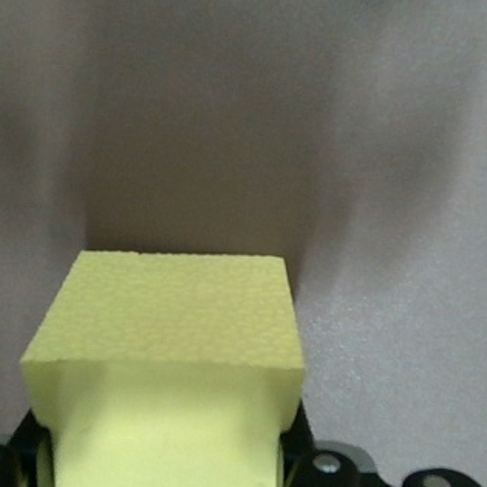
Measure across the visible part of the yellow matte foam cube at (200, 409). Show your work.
Physical size ≈ 5.5 cm
Edges: (34, 409), (294, 409)
Size in pixels = 294 - 34 = 260 px
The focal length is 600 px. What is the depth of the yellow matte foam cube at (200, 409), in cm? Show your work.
Distance from the camera = focal length · physical size / size in pixels = 600 · 5.5 / 260 = 12.7 cm
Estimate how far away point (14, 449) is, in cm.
12.1
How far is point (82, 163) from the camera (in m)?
0.18
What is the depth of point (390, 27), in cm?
15.7
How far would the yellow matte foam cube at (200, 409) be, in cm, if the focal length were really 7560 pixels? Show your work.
Distance from the camera = focal length · physical size / size in pixels = 7560 · 5.5 / 260 = 159.9 cm
